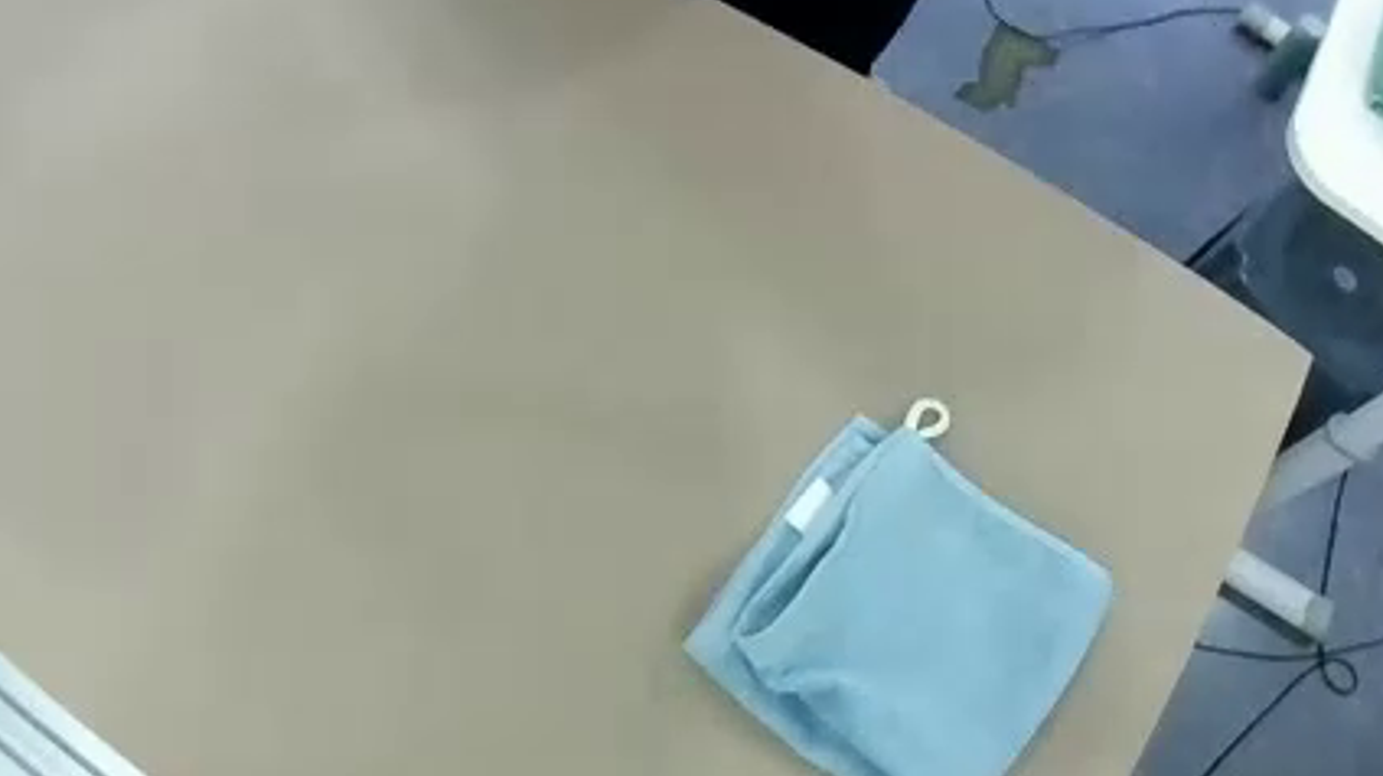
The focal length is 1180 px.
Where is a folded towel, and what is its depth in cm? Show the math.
Position in the image: (905, 660)
Edge pixels: (770, 523), (1038, 725)
Apparent size = √((1038 − 770)² + (725 − 523)²) = 336 px
Real size ≈ 18.1 cm
Distance from the camera = focal length × real size / apparent size = 1180 × 18.1 / 336 = 63.6 cm
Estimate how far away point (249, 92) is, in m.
0.69
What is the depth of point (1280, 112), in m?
1.87
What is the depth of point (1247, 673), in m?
1.61
